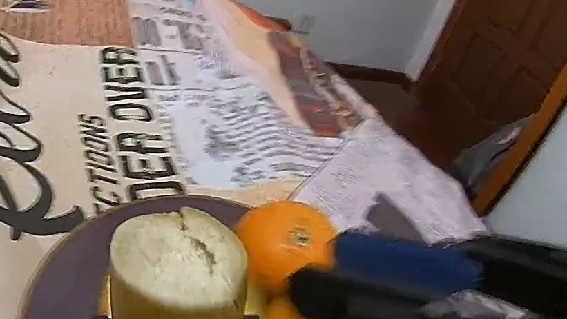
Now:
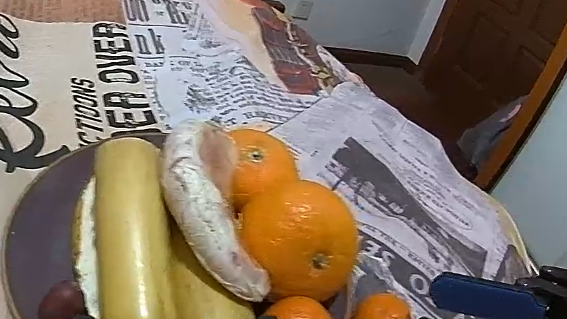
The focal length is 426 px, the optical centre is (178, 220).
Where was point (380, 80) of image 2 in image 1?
[378, 98]
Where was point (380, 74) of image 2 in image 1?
[378, 91]
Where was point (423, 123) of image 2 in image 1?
[419, 143]
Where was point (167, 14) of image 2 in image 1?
[180, 38]
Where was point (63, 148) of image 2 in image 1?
[76, 211]
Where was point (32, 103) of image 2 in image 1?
[37, 145]
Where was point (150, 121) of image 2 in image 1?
[169, 171]
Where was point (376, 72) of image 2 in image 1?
[373, 88]
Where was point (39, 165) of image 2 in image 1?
[48, 231]
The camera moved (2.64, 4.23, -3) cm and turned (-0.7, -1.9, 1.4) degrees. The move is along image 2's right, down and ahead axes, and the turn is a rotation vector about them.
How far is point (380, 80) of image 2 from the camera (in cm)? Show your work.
In image 1: (378, 98)
Lens distortion: too large to triangulate
Depth ≈ 190.7 cm
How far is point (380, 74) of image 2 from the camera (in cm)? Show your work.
In image 1: (378, 91)
Lens distortion: too large to triangulate
Depth ≈ 195.7 cm
